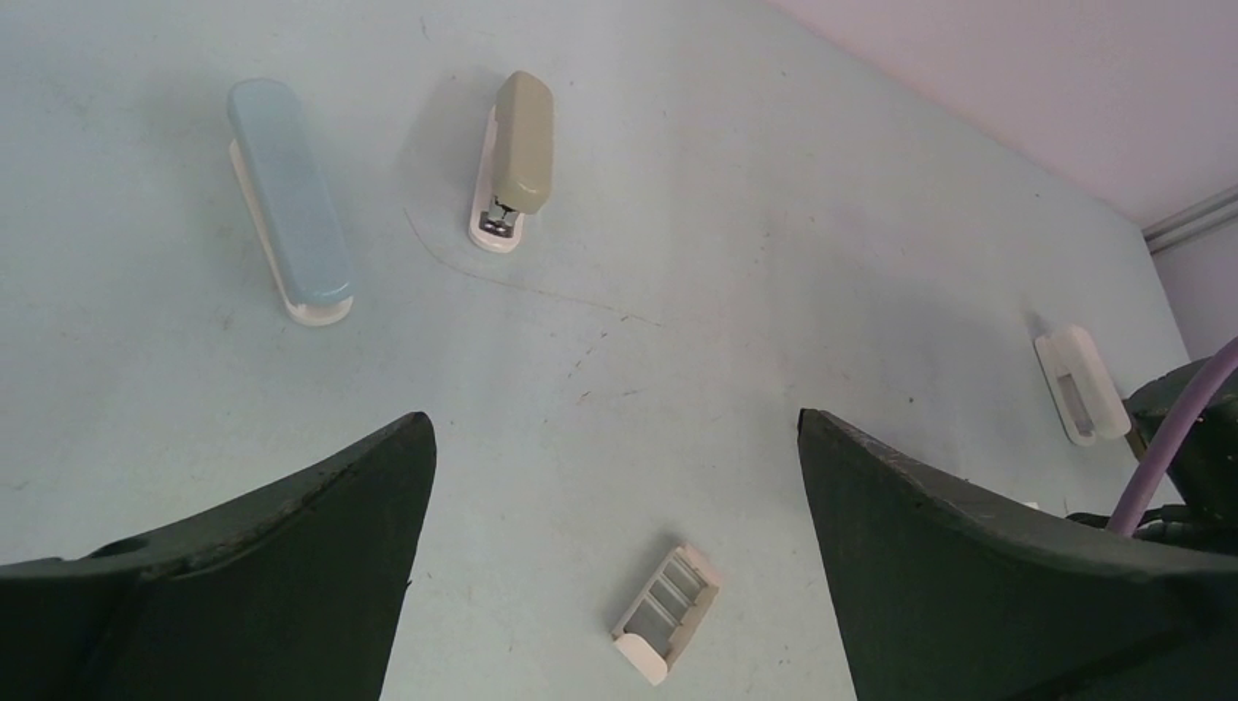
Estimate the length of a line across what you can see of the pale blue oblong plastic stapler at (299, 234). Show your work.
True span ≈ 11.1 cm
Edge pixels: (249, 81), (329, 324)
Span in pixels = sqrt((329 - 249)^2 + (324 - 81)^2) = 256 px
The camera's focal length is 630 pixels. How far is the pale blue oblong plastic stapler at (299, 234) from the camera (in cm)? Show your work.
Distance = focal length * true span / span in pixels = 630 * 11.1 / 256 = 27.3 cm
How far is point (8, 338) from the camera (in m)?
0.243
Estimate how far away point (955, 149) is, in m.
0.659
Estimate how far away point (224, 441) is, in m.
0.263
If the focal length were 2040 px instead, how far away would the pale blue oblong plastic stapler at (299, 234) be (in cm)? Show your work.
Distance = focal length * true span / span in pixels = 2040 * 11.1 / 256 = 88.5 cm
